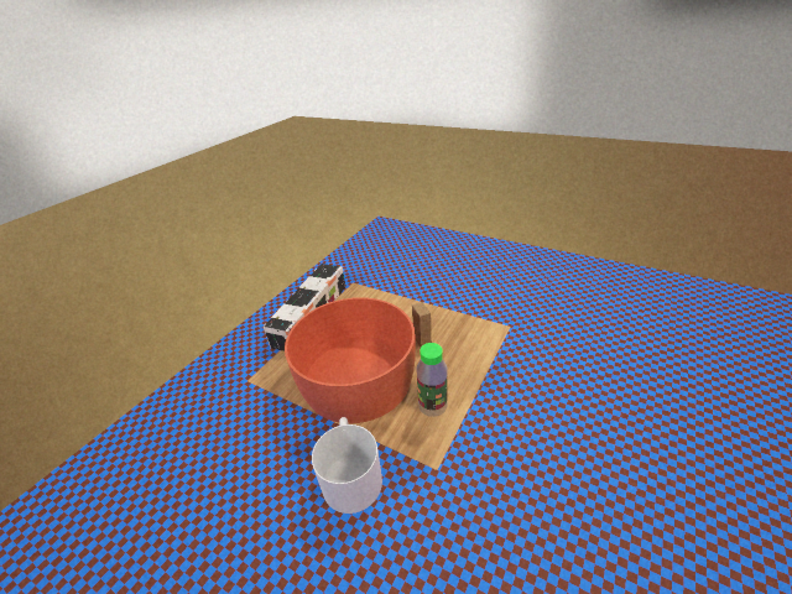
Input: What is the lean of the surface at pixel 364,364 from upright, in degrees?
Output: Around 90 degrees.
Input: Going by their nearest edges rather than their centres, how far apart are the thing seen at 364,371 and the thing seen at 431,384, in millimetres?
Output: Around 14 mm.
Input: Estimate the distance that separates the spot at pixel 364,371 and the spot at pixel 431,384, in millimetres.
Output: Around 153 mm.
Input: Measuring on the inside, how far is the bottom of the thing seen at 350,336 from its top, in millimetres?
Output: Around 88 mm.
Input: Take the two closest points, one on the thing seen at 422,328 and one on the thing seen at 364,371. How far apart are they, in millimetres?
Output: Around 26 mm.
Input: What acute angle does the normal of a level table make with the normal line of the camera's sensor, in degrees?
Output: Around 54 degrees.
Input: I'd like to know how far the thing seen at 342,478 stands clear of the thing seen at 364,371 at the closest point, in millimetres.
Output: Around 16 mm.
